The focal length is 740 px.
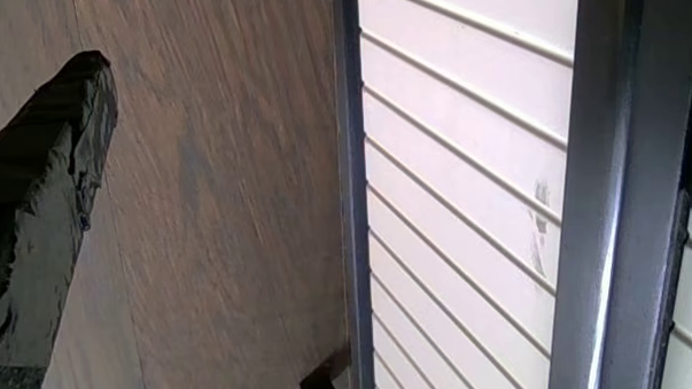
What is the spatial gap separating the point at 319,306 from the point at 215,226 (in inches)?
3.78

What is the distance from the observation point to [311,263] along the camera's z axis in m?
0.456

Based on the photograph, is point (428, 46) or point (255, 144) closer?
point (428, 46)

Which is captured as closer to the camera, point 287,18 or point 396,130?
point 396,130

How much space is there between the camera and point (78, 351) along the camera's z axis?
0.420 m

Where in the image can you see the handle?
(635, 57)

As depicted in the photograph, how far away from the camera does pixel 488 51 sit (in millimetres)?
198

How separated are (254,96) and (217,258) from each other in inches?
3.89

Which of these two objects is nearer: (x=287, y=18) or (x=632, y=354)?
(x=632, y=354)

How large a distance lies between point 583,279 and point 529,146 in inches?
1.72

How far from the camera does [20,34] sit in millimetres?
332

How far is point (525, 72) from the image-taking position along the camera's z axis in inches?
7.24

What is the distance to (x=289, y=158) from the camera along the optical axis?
0.418 meters

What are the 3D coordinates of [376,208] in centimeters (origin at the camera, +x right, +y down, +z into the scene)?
(1.2, 0.5, 30.0)

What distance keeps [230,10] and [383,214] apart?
14.4 cm

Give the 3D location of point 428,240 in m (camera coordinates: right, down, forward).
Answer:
(0.029, 0.016, 0.265)

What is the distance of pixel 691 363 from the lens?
15.2 cm

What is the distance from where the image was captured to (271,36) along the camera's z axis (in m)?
0.382
